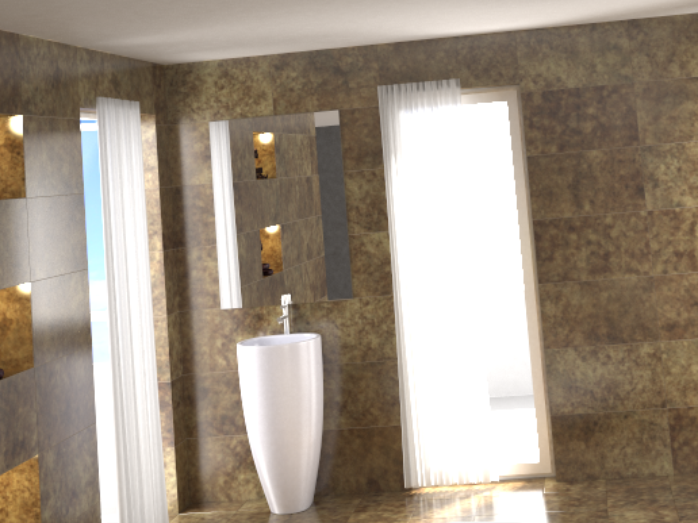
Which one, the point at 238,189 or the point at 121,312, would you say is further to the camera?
the point at 238,189

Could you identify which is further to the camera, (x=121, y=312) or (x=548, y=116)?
(x=548, y=116)

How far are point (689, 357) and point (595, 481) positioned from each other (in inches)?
33.1

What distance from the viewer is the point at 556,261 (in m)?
6.55

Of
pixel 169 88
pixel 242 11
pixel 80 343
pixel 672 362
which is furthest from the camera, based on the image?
pixel 169 88

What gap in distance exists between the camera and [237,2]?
4.69m

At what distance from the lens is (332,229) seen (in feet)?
22.2

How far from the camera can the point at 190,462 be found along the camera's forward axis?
7.06 metres

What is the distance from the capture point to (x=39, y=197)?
17.5ft

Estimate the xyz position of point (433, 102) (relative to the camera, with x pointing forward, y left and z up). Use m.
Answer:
(6.57, -0.48, 0.90)

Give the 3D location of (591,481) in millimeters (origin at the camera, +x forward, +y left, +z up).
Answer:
(6585, -1326, -1177)

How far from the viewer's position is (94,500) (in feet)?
19.1

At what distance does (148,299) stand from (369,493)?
1.66m

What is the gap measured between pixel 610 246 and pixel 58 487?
10.0 ft

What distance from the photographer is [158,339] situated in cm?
683

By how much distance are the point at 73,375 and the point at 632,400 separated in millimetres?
2947

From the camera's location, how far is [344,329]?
6.82 metres

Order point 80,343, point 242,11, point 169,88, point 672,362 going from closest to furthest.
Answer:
1. point 242,11
2. point 80,343
3. point 672,362
4. point 169,88

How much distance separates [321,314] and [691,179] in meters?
2.22

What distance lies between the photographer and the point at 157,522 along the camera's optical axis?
6442 mm

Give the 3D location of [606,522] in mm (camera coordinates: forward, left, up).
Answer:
(5871, -1249, -1237)

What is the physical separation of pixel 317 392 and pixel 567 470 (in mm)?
1436

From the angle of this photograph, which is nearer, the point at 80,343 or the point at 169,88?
the point at 80,343
